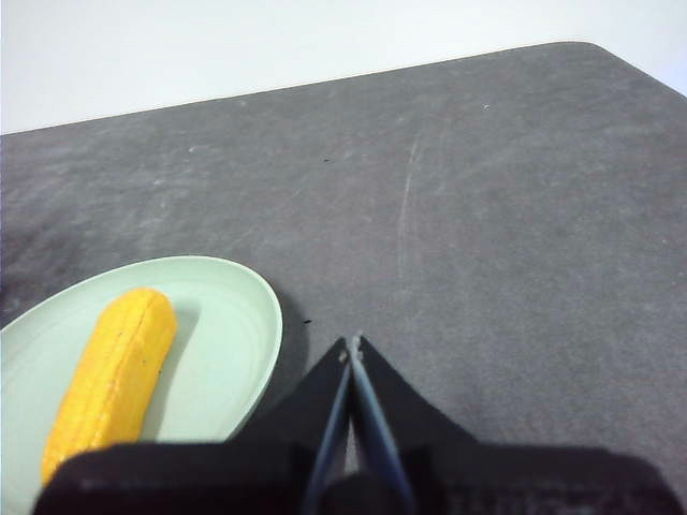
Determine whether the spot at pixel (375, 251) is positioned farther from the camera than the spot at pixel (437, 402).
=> yes
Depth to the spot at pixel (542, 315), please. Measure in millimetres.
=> 289 mm
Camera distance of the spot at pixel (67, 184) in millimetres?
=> 571 mm
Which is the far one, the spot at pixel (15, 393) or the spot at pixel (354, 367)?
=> the spot at pixel (15, 393)
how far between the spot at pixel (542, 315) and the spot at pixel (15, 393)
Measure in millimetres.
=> 321 mm
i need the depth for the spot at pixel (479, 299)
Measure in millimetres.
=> 308 mm
